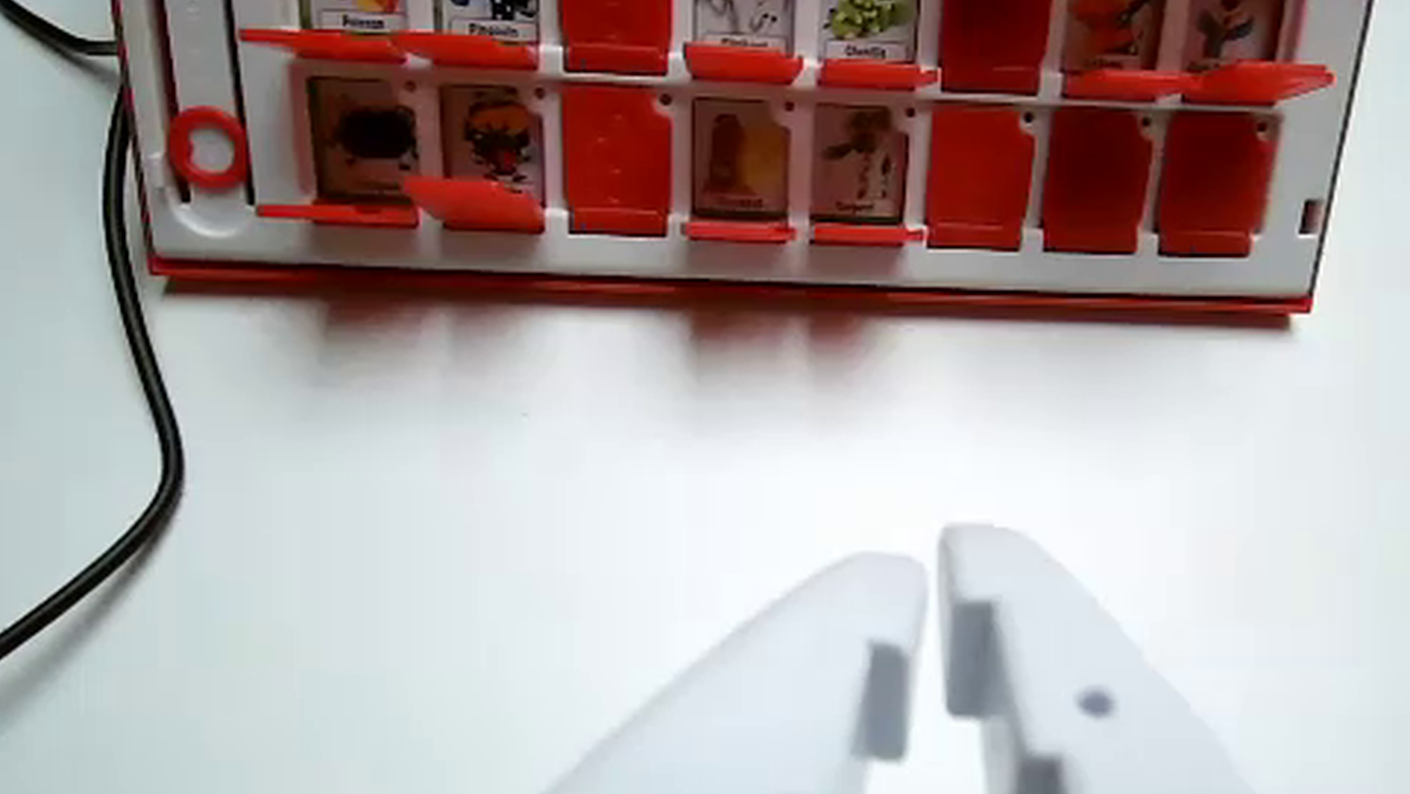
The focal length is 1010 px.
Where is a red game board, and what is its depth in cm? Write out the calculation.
Location: (728, 268)
Endpoints: (118, 48), (1364, 48)
Apparent size = 1364 - 118 = 1246 px
Real size ≈ 30.6 cm
Depth = focal length · real size / apparent size = 1010 · 30.6 / 1246 = 24.8 cm
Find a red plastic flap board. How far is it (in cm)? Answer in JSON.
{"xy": [746, 42], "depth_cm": 25.8}
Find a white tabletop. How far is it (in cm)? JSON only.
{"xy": [464, 537], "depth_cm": 24.1}
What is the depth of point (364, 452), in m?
0.25
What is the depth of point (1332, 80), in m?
0.25
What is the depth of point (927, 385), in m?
0.27
